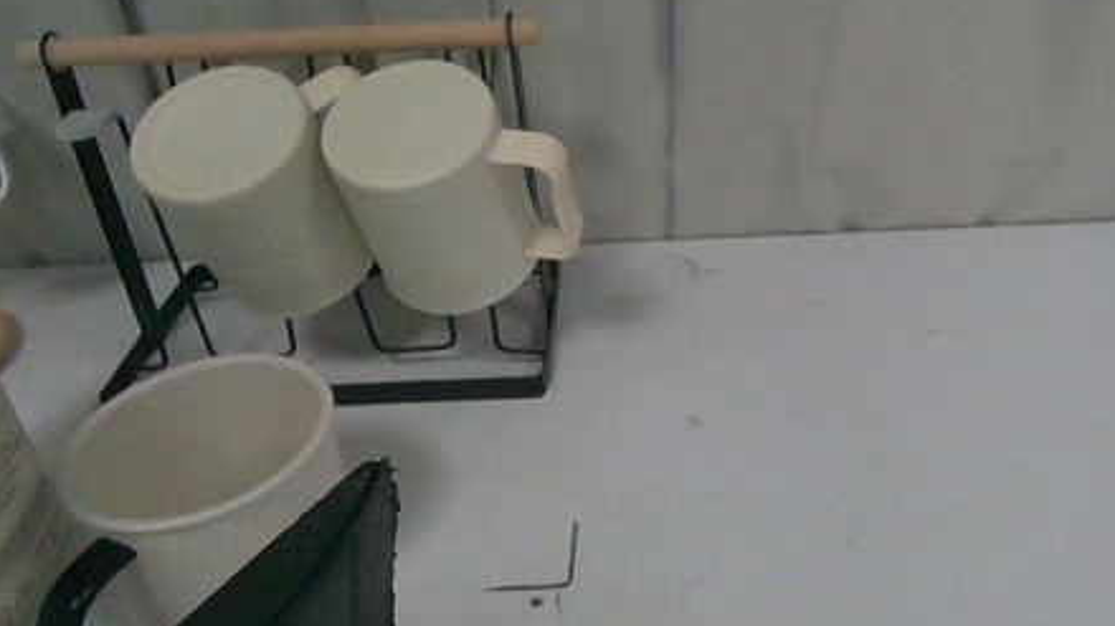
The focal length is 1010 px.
Side to side, the width of the cup @ (426, 166) is about 9 centimeters.
The camera is separated from the cup @ (426, 166) by 41 centimeters.
